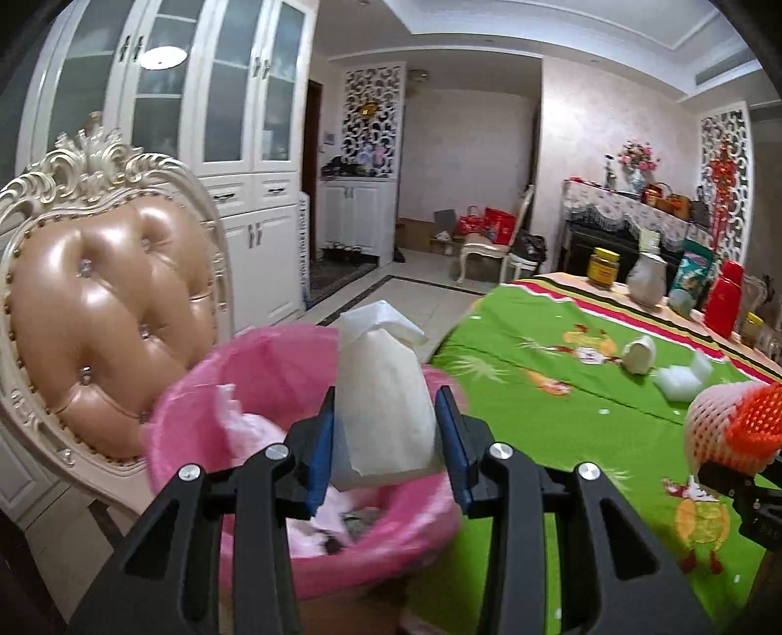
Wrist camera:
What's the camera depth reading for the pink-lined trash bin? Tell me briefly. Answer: Looks like 12.0 inches.
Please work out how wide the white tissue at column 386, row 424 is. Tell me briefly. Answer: roughly 1.3 inches
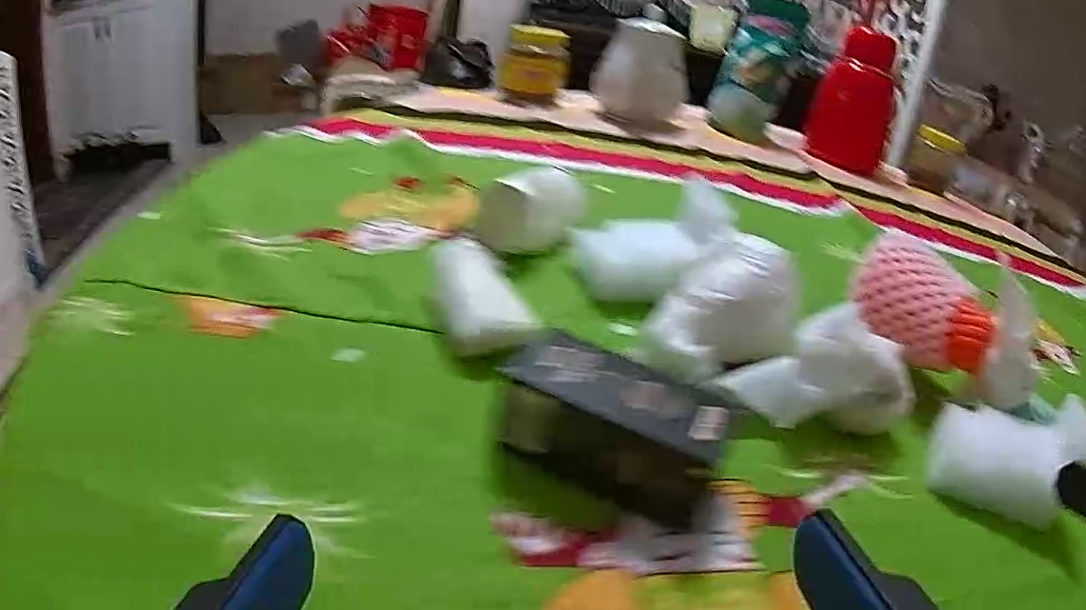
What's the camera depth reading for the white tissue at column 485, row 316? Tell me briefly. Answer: Looks like 10.5 inches.
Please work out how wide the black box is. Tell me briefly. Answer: roughly 2.0 inches
